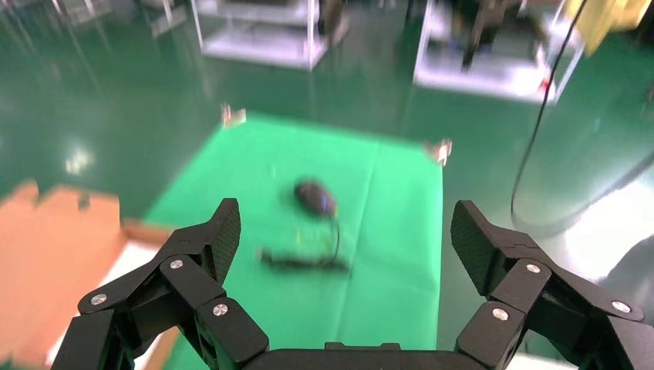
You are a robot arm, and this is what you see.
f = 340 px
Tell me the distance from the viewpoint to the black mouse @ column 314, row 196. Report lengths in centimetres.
64.3 centimetres.
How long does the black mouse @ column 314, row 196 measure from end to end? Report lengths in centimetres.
9.6 centimetres.
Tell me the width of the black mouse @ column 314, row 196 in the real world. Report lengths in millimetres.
52 millimetres.
